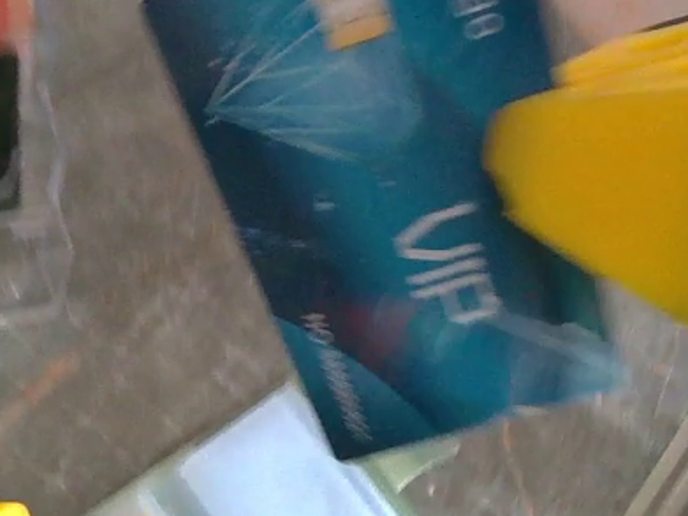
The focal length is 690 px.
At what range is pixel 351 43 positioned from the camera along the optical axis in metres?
0.099

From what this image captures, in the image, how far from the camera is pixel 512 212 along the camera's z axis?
0.107m

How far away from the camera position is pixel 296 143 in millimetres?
104

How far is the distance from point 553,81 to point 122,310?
0.197m

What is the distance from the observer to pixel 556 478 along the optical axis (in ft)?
1.069

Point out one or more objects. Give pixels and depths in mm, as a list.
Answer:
- blue credit card (370, 210): 108 mm

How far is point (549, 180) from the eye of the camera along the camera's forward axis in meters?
0.099

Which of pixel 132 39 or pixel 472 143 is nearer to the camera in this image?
pixel 472 143

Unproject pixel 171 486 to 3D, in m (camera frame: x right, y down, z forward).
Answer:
(-0.057, 0.076, 0.229)

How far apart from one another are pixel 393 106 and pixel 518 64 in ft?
0.062

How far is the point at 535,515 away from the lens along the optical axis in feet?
1.010

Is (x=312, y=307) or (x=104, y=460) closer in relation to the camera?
(x=312, y=307)

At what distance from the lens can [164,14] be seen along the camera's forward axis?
98 mm

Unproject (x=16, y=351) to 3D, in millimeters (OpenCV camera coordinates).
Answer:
(-108, 31, 230)

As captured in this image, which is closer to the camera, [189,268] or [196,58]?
[196,58]

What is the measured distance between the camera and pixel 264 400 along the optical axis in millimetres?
267

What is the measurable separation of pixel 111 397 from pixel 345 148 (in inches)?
6.63
